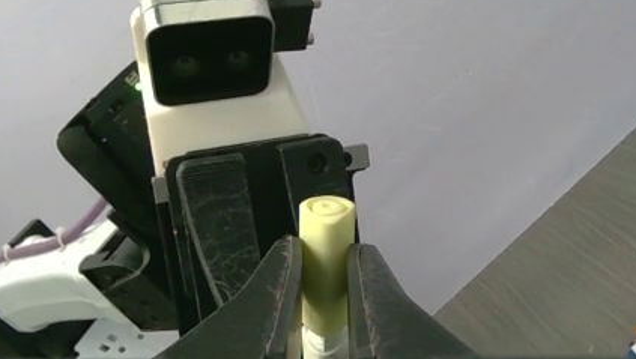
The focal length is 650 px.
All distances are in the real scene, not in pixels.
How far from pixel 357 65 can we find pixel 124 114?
0.49 m

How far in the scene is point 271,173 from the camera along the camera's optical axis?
0.731 ft

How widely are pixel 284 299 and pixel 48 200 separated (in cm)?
70.6

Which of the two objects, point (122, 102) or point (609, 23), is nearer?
point (122, 102)

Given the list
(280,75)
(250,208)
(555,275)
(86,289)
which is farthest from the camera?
(555,275)

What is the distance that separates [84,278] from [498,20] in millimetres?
561

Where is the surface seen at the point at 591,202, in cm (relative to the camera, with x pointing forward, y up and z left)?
(70.0, -2.5, -29.9)

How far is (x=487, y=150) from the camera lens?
2.582 feet

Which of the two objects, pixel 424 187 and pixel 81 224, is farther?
pixel 424 187

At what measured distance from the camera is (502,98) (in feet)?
2.54

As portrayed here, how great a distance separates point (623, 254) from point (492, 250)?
0.23m

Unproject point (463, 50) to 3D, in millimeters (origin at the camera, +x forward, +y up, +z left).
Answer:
(754, 151, -171)

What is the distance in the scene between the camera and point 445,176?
31.06 inches

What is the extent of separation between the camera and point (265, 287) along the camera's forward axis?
0.11m

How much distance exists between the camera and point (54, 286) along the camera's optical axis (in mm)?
446

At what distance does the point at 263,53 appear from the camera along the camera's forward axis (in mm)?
222

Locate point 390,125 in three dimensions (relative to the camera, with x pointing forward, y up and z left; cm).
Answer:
(76.6, 6.4, -8.6)

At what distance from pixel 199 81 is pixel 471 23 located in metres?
0.58

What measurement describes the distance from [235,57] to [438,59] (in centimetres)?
56.7

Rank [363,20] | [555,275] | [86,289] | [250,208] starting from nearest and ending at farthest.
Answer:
1. [250,208]
2. [86,289]
3. [555,275]
4. [363,20]

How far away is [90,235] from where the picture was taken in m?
0.40

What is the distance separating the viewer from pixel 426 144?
777mm

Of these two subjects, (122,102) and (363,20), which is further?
(363,20)
